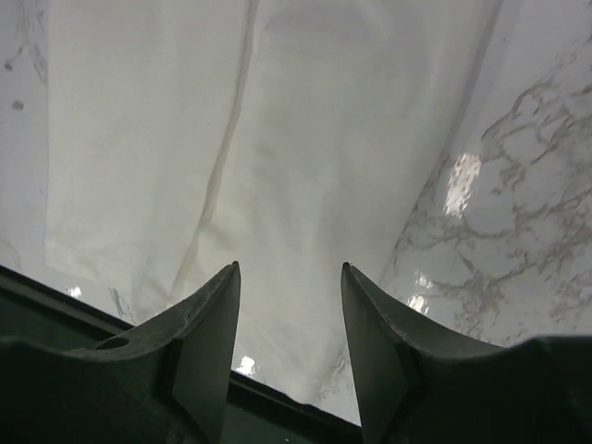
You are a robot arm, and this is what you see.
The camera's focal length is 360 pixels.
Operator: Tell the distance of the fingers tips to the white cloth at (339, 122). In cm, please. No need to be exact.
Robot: Approx. 8 cm
